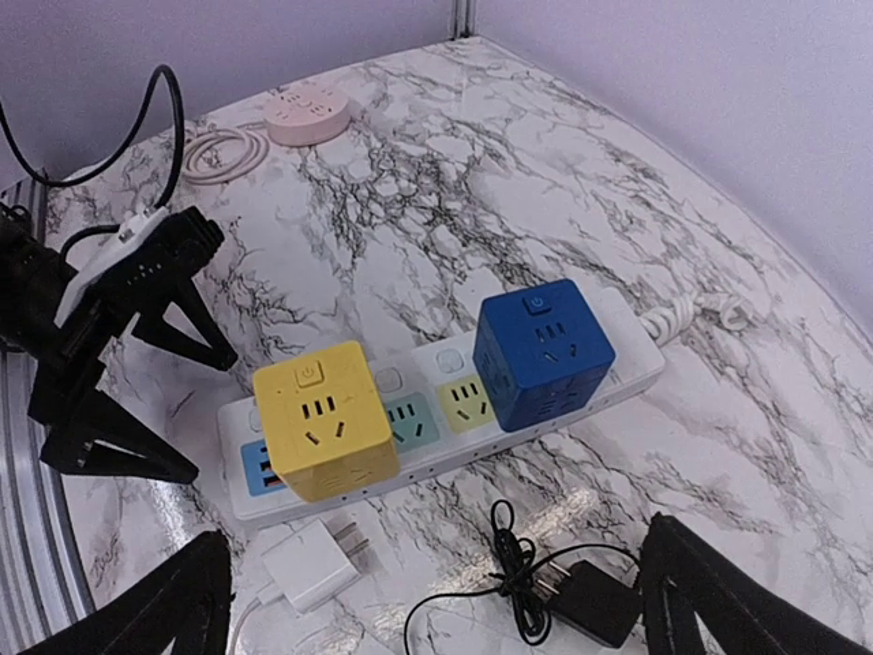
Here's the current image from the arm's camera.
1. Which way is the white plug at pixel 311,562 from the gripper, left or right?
left
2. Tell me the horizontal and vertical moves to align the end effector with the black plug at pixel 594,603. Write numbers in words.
right by nine centimetres, down by fifteen centimetres
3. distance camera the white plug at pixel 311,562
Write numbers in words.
twenty-three centimetres
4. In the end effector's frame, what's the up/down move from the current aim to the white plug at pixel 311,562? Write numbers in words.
down by thirteen centimetres
